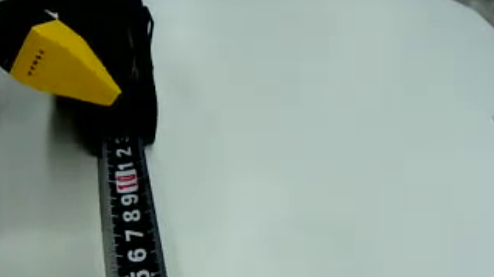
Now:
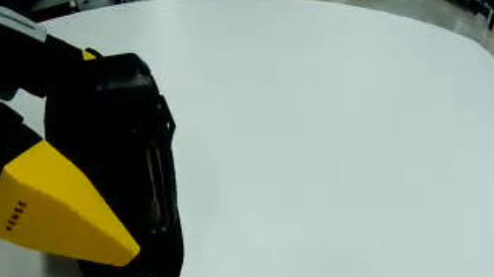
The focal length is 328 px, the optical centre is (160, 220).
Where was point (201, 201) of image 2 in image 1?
[179, 92]
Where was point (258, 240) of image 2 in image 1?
[224, 119]
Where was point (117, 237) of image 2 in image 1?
[104, 79]
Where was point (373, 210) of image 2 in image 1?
[331, 109]
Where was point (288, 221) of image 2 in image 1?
[251, 109]
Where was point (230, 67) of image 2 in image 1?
[216, 4]
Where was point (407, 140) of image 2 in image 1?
[374, 67]
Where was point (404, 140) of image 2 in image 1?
[371, 66]
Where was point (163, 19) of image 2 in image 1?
out of view
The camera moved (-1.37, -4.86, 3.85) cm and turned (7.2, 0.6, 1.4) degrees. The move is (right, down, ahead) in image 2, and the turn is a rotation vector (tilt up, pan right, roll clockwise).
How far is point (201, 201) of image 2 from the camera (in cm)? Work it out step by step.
In image 1: (179, 92)
Lens distortion: too large to triangulate
Depth ~ 18.0 cm
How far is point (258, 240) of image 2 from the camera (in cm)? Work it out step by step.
In image 1: (224, 119)
Lens distortion: too large to triangulate
Depth ~ 16.3 cm
